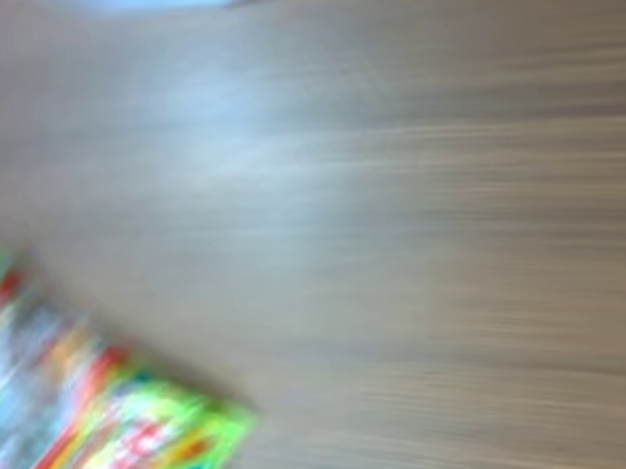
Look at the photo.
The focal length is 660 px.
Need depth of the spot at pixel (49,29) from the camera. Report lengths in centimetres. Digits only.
36
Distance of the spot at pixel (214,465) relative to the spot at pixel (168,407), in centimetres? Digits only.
4
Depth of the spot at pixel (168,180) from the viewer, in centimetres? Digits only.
33
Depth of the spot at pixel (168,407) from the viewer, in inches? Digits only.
13
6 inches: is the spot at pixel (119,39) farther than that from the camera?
yes
